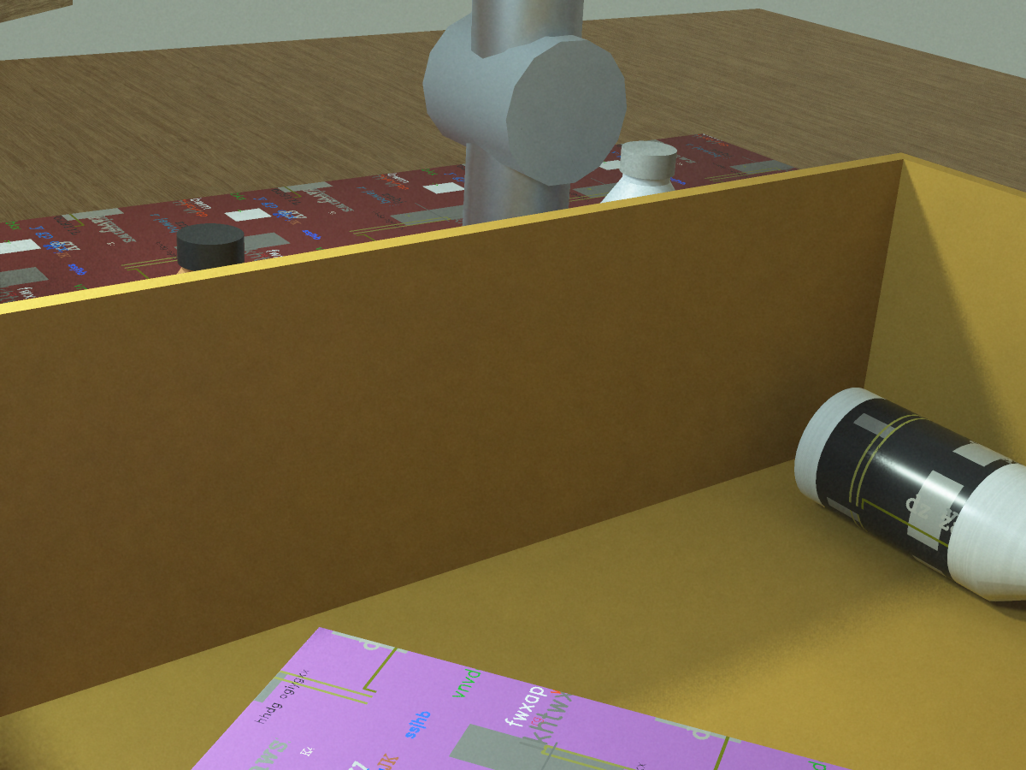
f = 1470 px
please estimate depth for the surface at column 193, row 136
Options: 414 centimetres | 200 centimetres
414 centimetres
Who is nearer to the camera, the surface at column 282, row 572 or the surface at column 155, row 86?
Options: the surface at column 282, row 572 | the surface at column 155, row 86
the surface at column 282, row 572
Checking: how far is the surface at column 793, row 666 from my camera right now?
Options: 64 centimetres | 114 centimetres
64 centimetres
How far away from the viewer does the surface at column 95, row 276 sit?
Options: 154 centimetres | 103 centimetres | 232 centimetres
103 centimetres
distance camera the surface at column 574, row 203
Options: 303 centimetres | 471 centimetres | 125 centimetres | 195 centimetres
125 centimetres
